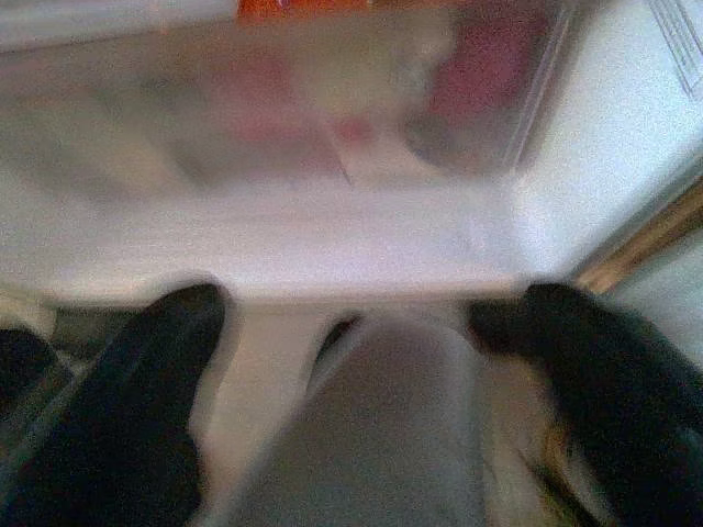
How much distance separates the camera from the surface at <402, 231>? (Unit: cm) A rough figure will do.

Roughly 50 cm.

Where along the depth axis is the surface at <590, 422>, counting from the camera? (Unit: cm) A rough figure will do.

Close to 8 cm.

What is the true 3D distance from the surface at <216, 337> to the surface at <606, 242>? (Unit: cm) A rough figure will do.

38 cm or so.

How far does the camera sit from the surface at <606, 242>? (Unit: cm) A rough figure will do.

It's roughly 38 cm from the lens.

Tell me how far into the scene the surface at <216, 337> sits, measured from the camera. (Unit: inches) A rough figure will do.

Roughly 4 in.

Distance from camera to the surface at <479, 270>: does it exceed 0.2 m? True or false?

True

